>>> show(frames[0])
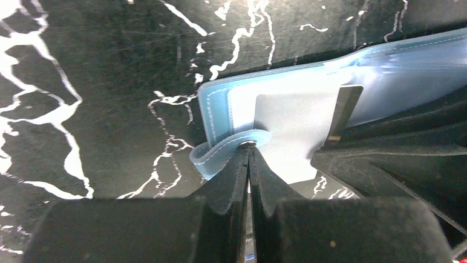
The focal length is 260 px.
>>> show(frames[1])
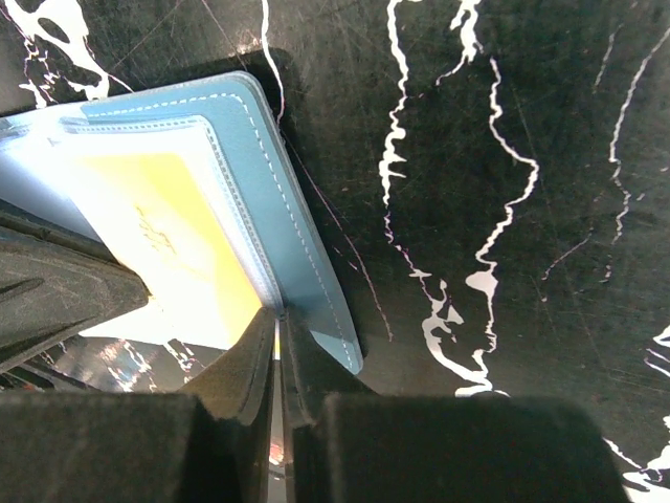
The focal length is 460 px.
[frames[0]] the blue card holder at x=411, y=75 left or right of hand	Right.
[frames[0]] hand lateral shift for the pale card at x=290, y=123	Right by 0.02 m.
